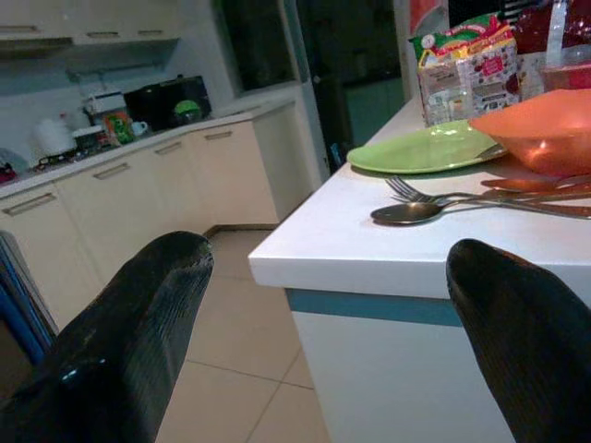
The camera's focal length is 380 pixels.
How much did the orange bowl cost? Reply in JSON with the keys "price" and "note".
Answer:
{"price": null, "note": "The photo can't show what the bowl cost."}
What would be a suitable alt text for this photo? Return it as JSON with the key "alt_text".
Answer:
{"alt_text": "A kitchen seen between two black gripper fingers, with tableware on a white counter and pale cabinets in the background."}
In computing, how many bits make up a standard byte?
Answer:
A standard byte is made up of eight bits.
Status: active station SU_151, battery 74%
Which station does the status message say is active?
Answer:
The active station is SU_151.
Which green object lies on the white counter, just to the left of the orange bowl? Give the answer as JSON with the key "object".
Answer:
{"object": "plate"}
Is the point at x=573, y=156 less than 25 inches from the camera?
Answer:
yep
